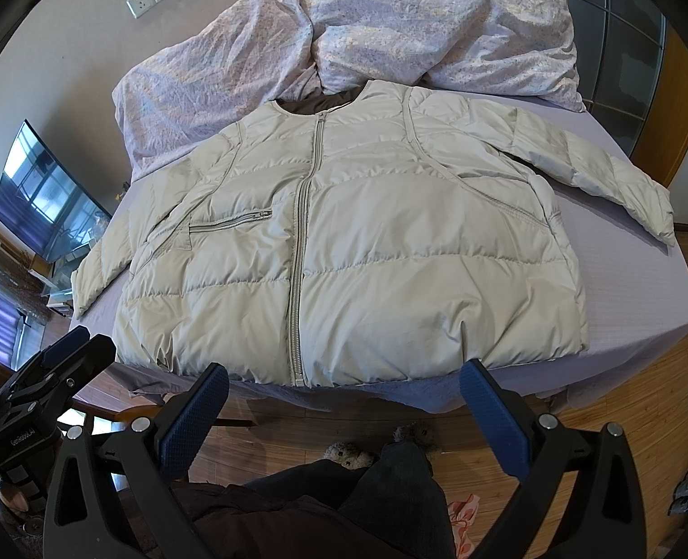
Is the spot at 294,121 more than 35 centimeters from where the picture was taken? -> yes
